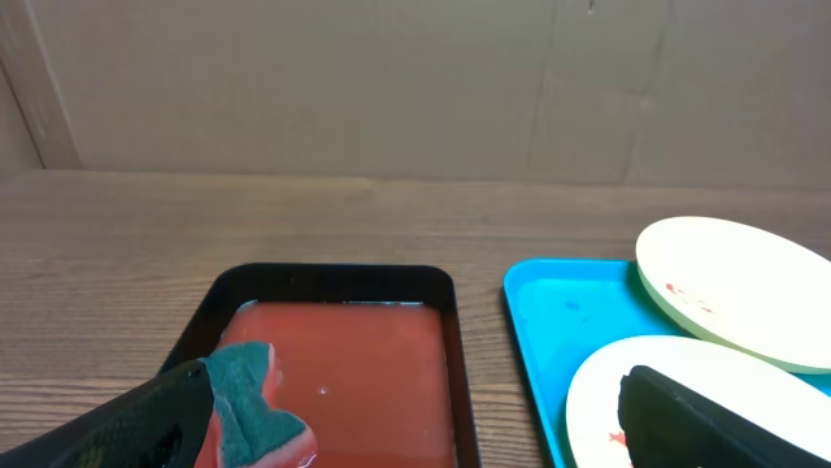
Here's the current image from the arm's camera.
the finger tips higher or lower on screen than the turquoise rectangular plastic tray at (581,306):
Lower.
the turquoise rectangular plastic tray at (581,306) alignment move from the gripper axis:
Right 15 centimetres; down 15 centimetres.
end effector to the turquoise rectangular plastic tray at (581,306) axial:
24 centimetres.
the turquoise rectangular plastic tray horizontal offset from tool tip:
Right 15 centimetres.
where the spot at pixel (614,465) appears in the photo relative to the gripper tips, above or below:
Below.
